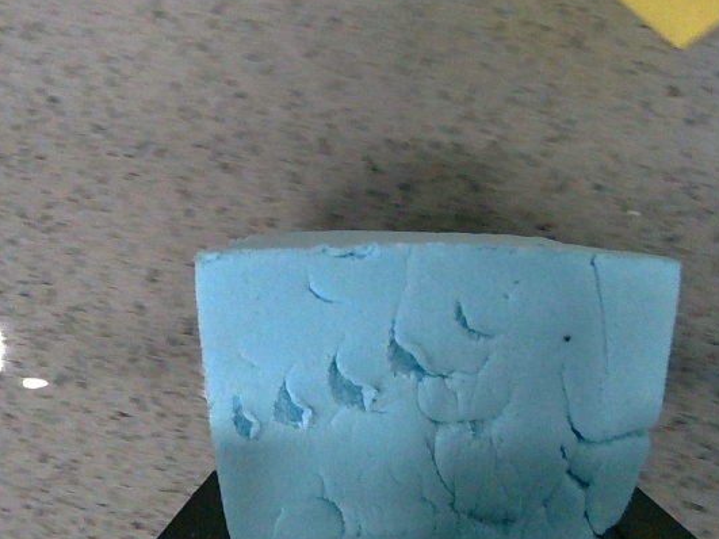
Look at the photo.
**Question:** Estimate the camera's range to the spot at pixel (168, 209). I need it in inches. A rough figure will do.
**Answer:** 6 inches, roughly.

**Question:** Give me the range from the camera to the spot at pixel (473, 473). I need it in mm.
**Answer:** 63 millimeters, roughly.

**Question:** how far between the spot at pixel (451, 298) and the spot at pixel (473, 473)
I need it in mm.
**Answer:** It's about 21 millimeters.

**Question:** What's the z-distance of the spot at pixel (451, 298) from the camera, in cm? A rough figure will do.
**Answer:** Close to 6 centimeters.

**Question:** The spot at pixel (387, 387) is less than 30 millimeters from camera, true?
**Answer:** No.

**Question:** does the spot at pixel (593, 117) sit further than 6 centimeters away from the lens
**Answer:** Yes.

